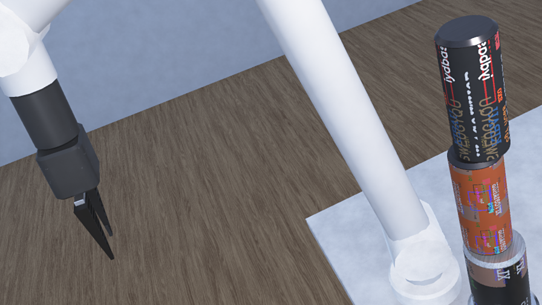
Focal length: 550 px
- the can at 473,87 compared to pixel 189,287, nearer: the can at 473,87
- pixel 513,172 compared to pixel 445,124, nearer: pixel 513,172
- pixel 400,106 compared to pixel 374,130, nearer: pixel 374,130
